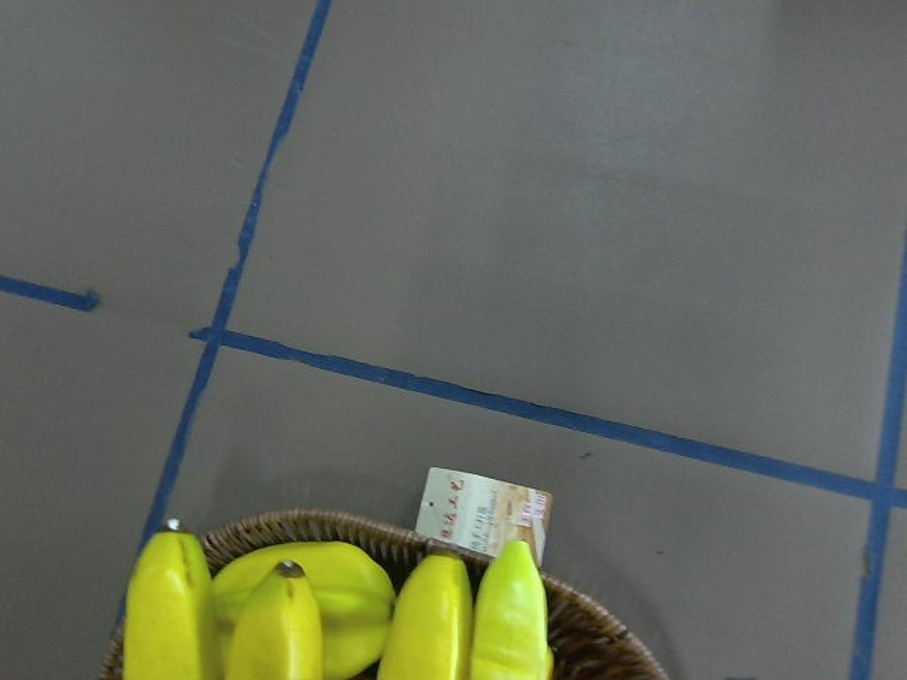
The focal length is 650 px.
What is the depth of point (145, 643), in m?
0.29
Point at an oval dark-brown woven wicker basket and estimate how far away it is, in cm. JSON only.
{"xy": [593, 645], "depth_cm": 32.9}
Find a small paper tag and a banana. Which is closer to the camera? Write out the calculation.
Small paper tag: pixel (476, 513), depth ≈ 37.1 cm
Banana: pixel (172, 629), depth ≈ 28.8 cm
Comparison: 28.8 < 37.1
Closer to the camera: banana
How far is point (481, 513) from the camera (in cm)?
37.1
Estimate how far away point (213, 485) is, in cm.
40.1
